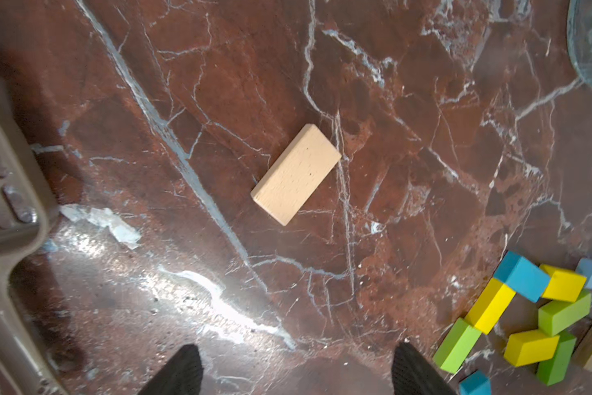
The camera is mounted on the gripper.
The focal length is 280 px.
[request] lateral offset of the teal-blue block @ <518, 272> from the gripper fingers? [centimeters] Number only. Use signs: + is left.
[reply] -21.7
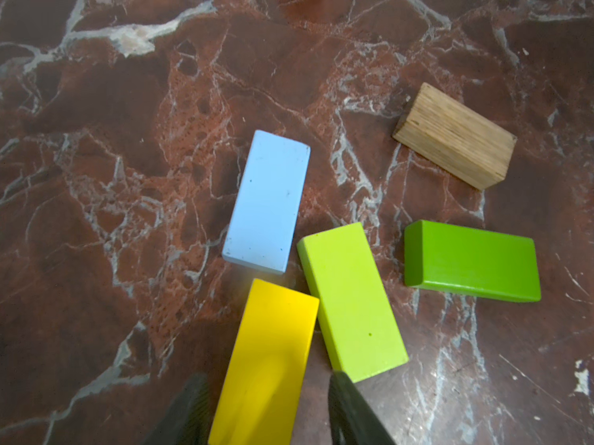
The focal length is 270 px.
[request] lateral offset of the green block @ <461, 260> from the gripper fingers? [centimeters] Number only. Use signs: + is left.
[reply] -9.3
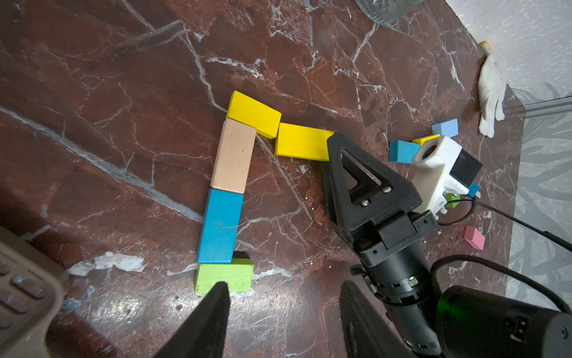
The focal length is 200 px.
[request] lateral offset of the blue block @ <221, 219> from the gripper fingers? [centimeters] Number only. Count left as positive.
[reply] +5.6
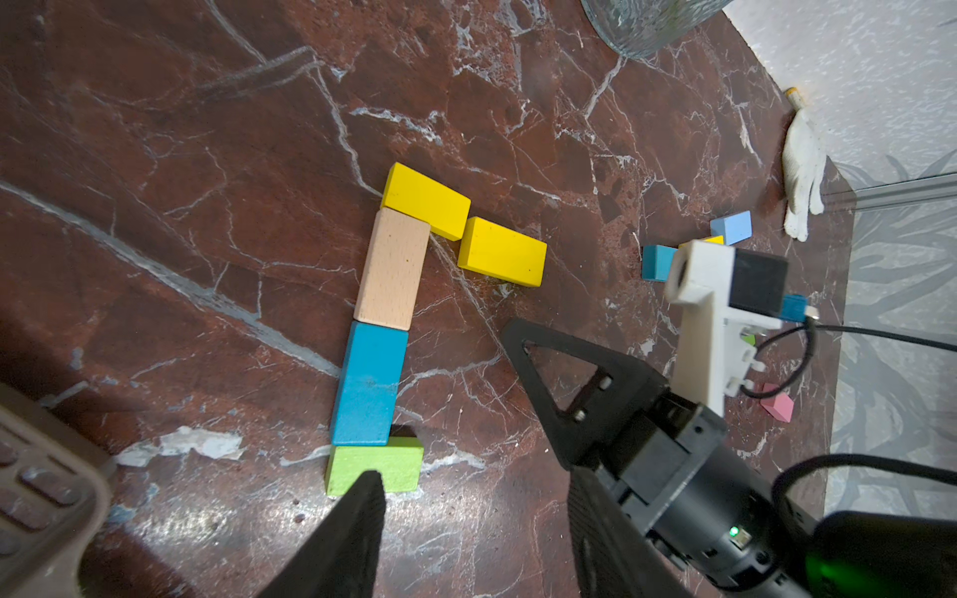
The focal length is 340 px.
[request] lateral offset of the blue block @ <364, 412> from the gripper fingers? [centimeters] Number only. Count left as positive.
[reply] +6.0
